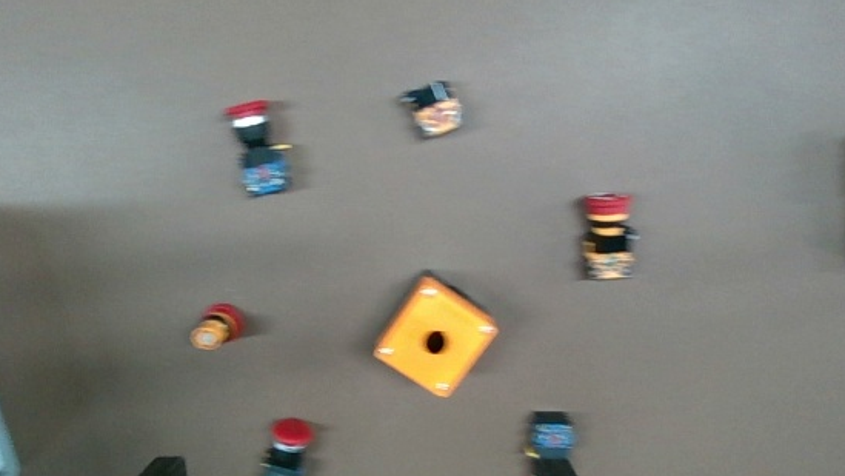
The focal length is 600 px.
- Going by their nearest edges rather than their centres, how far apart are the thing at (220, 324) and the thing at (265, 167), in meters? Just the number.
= 0.116
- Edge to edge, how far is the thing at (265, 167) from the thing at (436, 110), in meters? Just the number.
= 0.103
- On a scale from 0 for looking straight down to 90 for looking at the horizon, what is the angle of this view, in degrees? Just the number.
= 10
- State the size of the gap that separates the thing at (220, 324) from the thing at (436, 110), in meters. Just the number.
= 0.239
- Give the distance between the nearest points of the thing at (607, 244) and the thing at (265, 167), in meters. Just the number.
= 0.258
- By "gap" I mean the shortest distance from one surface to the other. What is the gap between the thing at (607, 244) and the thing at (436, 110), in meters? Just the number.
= 0.128
